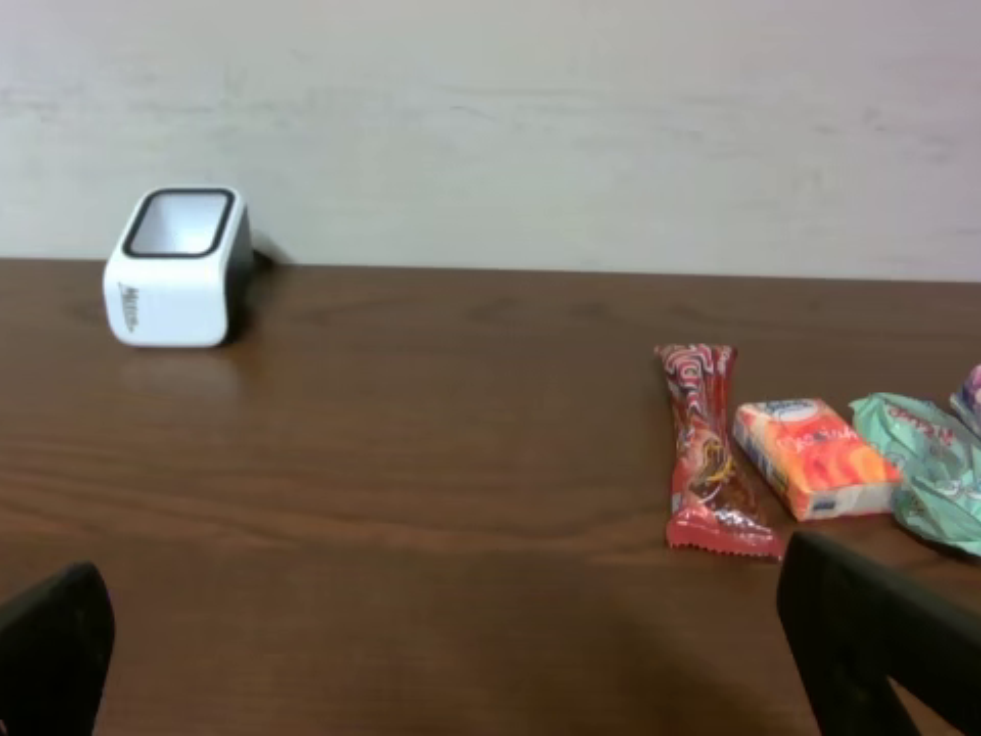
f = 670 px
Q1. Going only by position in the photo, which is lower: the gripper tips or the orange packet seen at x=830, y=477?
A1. The gripper tips

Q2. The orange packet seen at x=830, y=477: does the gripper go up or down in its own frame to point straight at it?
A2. Down

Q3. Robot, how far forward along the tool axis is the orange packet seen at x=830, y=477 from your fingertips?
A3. Roughly 20.6 cm

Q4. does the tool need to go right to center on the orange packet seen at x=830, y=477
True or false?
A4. True

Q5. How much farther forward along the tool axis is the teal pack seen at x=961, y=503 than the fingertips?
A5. Roughly 17.9 cm

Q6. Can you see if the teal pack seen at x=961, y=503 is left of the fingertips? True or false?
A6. False

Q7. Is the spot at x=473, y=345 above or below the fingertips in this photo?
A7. Above

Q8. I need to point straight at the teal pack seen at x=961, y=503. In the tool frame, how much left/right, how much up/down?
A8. 24.5 cm to the right, 11.2 cm down

